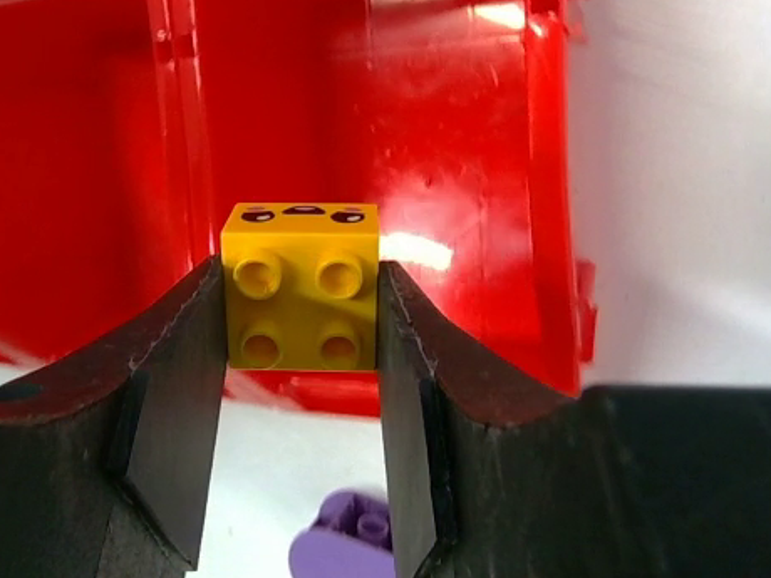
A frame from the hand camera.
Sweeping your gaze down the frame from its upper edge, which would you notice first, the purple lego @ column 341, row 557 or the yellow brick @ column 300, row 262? the yellow brick
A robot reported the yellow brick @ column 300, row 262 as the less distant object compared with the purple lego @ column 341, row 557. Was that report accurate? yes
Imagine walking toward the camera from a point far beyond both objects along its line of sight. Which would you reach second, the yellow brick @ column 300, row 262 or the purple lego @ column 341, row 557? the yellow brick
